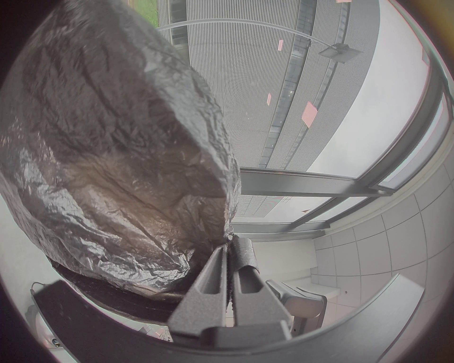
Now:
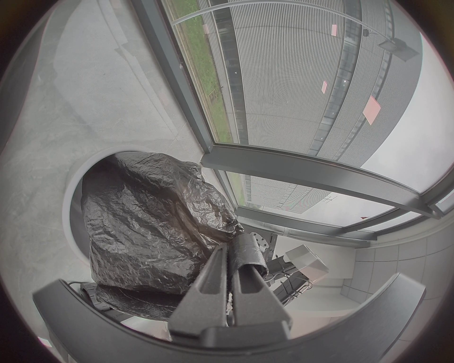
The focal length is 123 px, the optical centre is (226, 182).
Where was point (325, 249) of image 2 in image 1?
[281, 246]
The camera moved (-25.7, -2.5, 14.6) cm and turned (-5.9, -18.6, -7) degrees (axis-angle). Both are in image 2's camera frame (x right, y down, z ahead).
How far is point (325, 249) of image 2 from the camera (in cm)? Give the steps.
Same point in image 1: (281, 246)
Lens distortion: too large to triangulate
Depth ≈ 180.3 cm
